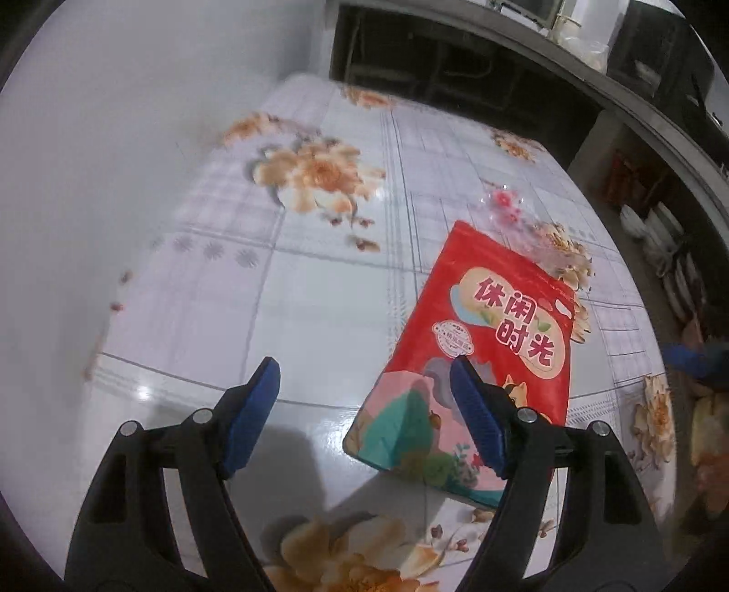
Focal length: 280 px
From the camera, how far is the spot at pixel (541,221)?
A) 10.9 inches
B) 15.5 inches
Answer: A
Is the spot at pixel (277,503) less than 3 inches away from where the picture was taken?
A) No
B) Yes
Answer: A
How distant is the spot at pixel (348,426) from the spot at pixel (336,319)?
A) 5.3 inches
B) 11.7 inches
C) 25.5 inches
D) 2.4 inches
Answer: D
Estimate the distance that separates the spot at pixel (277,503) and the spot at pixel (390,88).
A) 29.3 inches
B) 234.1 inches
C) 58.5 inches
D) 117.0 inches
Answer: C
